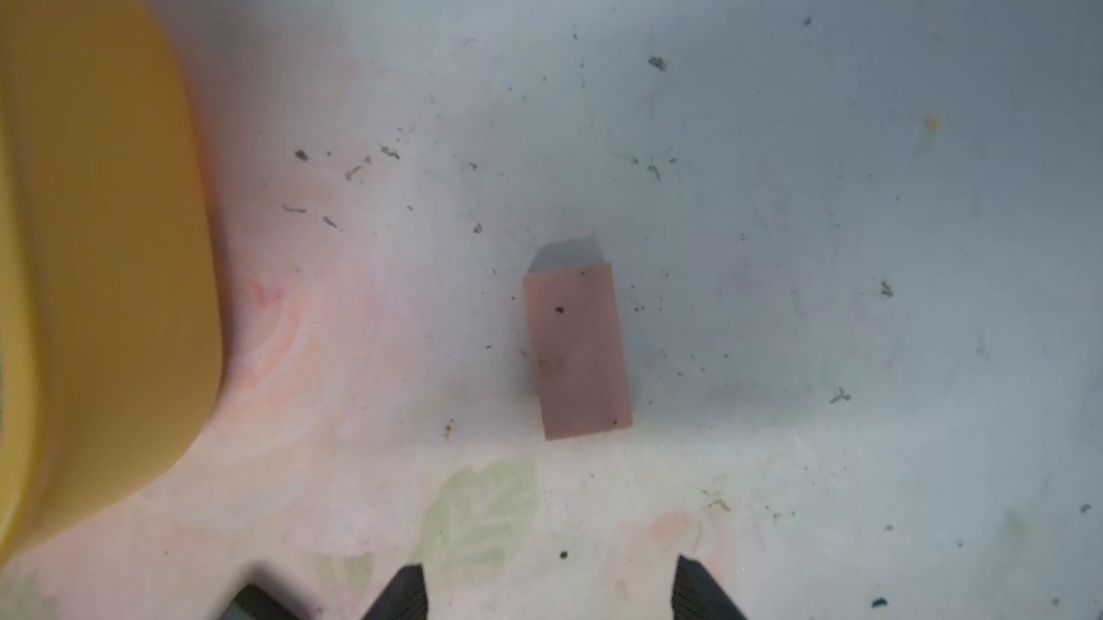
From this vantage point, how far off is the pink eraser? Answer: Approximately 0.129 metres
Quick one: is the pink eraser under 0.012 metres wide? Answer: Nope
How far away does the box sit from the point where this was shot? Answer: Approximately 0.087 metres
